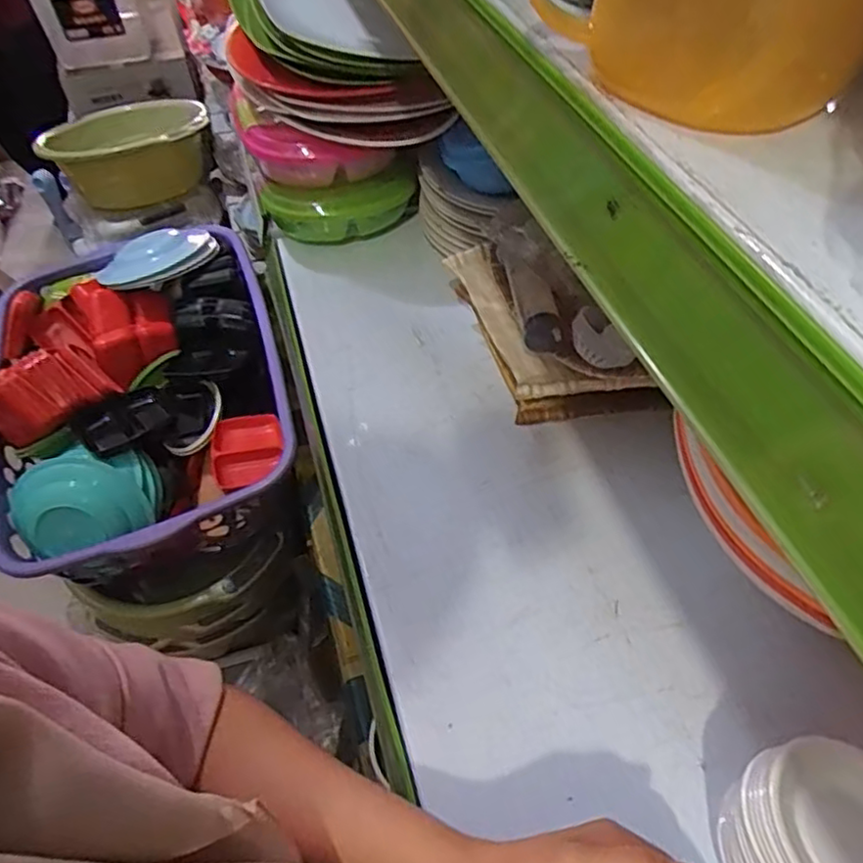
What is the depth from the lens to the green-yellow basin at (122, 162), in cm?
108.1
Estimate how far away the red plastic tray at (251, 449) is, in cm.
73.2
